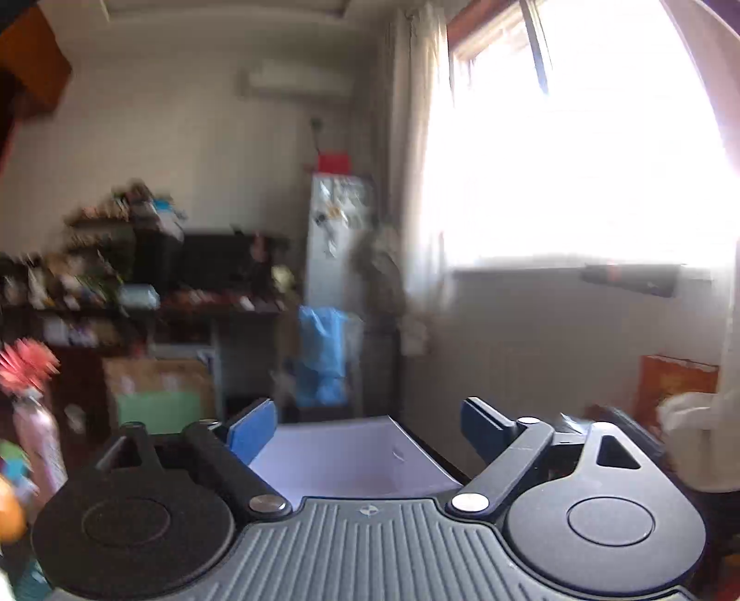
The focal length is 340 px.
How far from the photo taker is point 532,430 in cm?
8.3

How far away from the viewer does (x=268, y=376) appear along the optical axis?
221.8cm

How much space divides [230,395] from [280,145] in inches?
68.13

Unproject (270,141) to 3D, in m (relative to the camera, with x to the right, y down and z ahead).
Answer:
(-0.684, -1.237, 2.053)

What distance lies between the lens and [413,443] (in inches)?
18.47

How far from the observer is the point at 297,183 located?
2153mm

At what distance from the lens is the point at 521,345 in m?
1.053

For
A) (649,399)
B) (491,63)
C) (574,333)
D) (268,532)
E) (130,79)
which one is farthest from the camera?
(130,79)

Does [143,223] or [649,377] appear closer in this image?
[649,377]

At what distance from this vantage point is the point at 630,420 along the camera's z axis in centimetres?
47.9

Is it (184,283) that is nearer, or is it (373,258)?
(373,258)

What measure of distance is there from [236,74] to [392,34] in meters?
1.171

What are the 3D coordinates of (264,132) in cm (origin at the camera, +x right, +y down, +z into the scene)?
(-73.2, -130.4, 202.8)

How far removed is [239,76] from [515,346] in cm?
248.5

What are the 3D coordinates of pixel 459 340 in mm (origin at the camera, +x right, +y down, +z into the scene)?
(368, 74, 1392)

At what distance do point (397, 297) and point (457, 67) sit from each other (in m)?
1.340

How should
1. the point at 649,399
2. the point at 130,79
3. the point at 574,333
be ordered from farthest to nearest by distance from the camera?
the point at 130,79, the point at 574,333, the point at 649,399

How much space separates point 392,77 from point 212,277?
1582 millimetres

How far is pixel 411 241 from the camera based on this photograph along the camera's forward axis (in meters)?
1.474

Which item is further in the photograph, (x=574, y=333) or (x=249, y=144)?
(x=249, y=144)

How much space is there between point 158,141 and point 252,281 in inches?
48.52

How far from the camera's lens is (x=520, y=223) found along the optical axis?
3.822 feet

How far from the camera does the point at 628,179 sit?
2.418 feet
